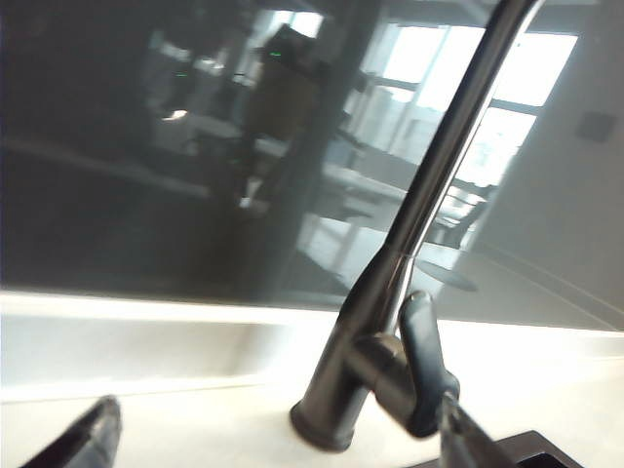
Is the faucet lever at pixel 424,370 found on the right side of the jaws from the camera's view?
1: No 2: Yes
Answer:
2
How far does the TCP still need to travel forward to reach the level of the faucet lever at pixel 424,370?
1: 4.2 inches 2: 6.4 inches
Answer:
1
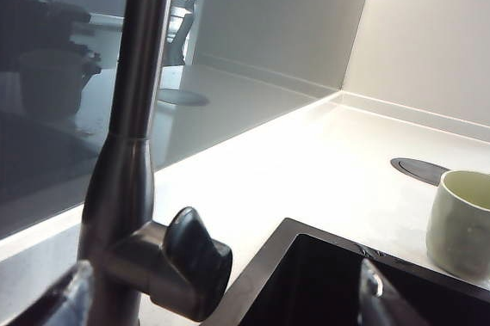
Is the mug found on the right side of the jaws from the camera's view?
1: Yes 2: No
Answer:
1
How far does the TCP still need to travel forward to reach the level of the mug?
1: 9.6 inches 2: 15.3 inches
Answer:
1
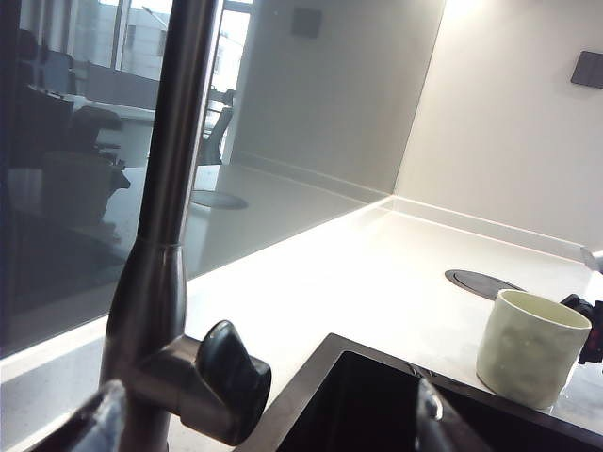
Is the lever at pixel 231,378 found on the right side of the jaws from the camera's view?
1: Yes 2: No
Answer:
2
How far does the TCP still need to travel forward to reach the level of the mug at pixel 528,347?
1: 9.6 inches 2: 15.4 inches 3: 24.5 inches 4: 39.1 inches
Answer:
1
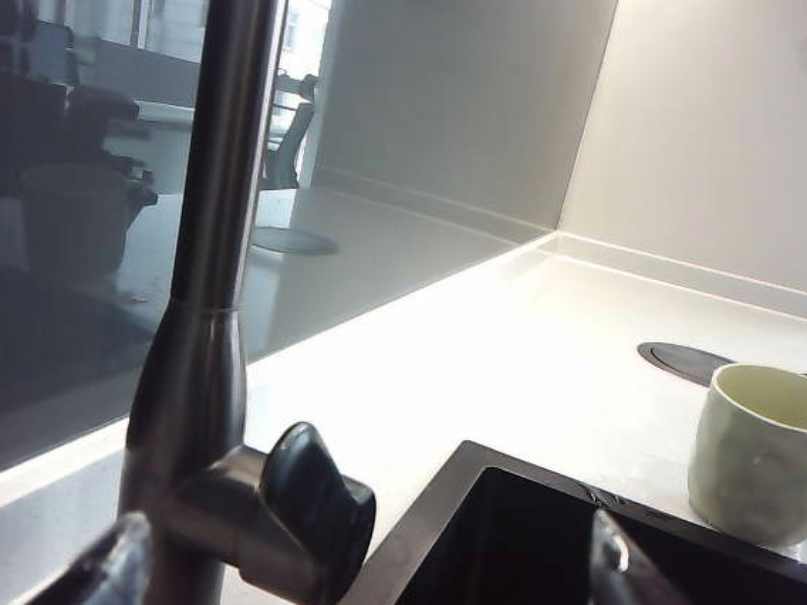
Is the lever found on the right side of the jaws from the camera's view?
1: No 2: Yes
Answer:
1
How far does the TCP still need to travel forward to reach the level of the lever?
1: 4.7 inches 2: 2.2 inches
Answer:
2
